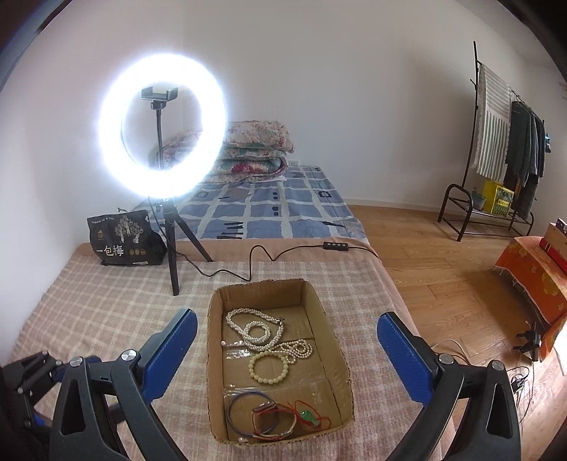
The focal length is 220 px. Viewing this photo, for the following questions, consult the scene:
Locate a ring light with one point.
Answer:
(163, 128)

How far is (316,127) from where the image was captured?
139.7cm

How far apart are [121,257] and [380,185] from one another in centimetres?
177.0

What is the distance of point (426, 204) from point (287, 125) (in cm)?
142.5

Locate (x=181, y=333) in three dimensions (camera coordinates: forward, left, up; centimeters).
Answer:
(8.9, 4.9, -4.1)

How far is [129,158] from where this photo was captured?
324 mm

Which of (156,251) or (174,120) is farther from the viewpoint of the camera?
(174,120)

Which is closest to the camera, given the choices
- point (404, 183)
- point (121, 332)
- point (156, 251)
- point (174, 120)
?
point (121, 332)

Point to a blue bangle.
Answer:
[245, 403]

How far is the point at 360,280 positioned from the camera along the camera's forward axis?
47.2cm

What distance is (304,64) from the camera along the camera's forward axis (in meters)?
1.120

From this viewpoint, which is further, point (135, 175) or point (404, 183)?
point (404, 183)

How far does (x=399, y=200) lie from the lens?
1697mm

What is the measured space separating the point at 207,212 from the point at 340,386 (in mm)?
741

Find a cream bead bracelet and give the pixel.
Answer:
(269,367)

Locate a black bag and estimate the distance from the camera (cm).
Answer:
(124, 239), 45.9 cm

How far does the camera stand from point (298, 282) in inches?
15.19

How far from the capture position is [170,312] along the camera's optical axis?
37.6cm

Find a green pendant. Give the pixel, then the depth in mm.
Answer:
(308,417), 223 mm

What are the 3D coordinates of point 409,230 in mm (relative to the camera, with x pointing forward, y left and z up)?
(1399, -902, 115)

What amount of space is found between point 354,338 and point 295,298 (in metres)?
0.133

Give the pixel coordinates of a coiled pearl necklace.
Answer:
[253,328]

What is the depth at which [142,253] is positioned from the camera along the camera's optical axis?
475 mm
